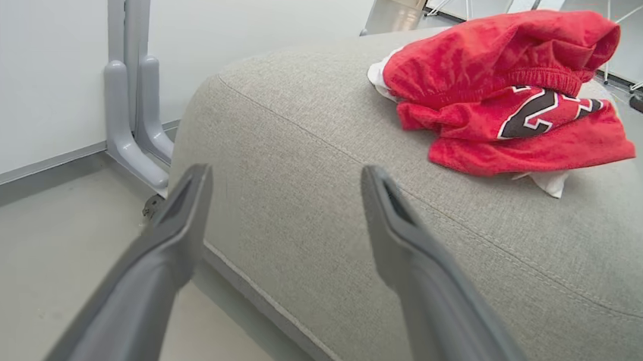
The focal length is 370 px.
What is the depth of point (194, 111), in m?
0.466
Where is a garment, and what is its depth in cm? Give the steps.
Pixel: (485, 80)
Endpoints: (496, 16), (516, 172)
Span in pixels = √((516 − 496)² + (172 − 16)²) = 157 px
Real span ≈ 14.2 cm
Distance = focal length × real span / span in pixels = 370 × 14.2 / 157 = 33.5 cm
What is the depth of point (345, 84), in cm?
44.4
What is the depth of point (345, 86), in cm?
44.1
